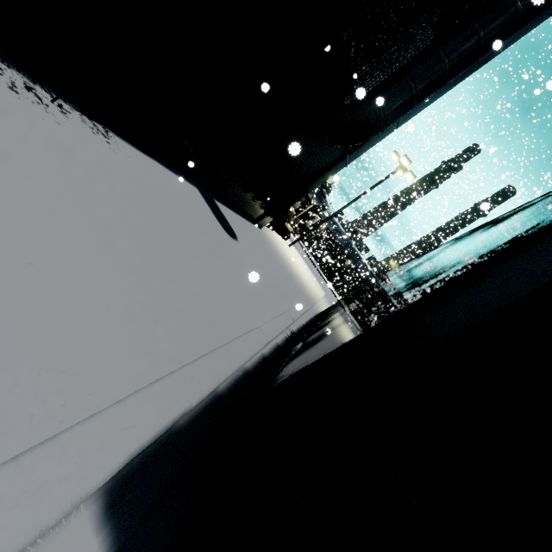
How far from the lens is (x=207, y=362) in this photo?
10.2 ft

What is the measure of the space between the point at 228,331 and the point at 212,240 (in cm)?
258

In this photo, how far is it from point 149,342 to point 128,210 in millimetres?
2012

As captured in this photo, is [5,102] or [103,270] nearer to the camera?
[103,270]

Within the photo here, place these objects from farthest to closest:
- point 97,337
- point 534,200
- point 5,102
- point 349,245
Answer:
point 349,245, point 5,102, point 534,200, point 97,337

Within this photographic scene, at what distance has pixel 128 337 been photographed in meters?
2.39

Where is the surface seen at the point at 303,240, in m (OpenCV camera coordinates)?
(4.73, -6.23, 48.06)

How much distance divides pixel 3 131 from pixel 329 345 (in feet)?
11.4

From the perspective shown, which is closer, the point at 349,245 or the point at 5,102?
the point at 5,102

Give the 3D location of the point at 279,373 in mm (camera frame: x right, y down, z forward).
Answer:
(27, 690, 1944)

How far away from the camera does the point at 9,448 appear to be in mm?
1347

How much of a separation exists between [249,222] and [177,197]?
20.6ft

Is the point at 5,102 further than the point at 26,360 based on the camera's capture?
Yes

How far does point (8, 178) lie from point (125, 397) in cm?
203

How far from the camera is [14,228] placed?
2.06 meters

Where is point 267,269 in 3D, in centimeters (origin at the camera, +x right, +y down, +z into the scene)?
(-27, -22, 918)

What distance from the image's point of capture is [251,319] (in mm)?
5164

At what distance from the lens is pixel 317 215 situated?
5603 cm

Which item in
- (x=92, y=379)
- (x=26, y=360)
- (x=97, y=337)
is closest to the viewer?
(x=26, y=360)

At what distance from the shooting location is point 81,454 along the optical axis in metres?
1.55

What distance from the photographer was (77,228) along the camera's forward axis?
2623 mm

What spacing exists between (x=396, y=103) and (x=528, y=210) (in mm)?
5491

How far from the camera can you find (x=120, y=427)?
183cm
